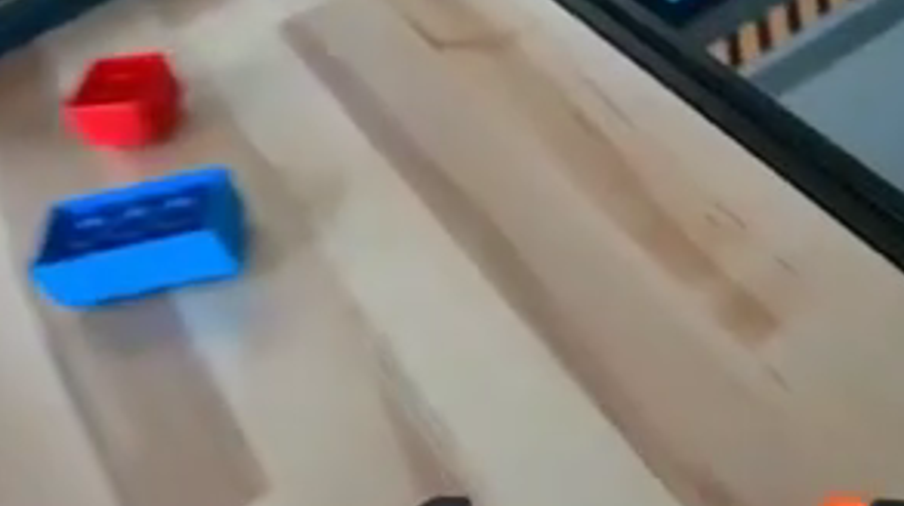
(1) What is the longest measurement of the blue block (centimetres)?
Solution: Around 7.1 centimetres
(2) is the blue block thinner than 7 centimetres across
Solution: Yes
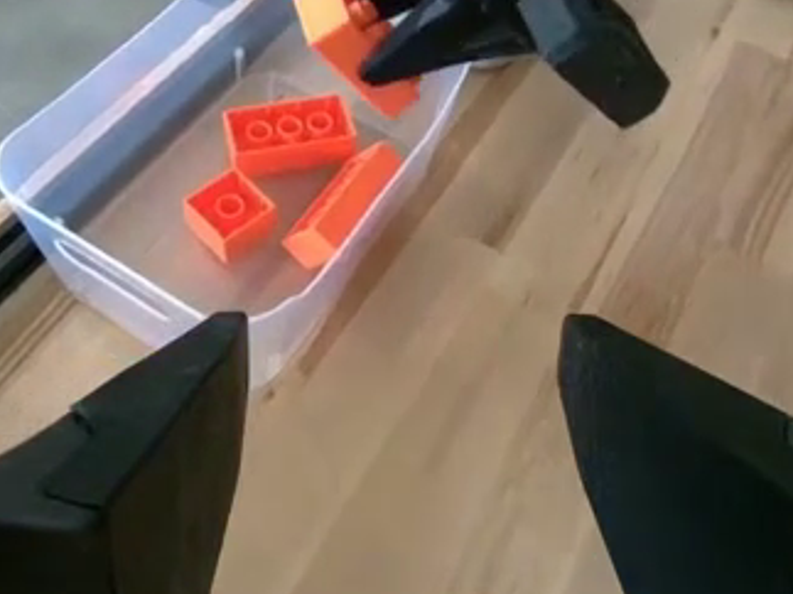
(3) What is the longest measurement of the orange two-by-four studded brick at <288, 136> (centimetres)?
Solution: Around 6.7 centimetres
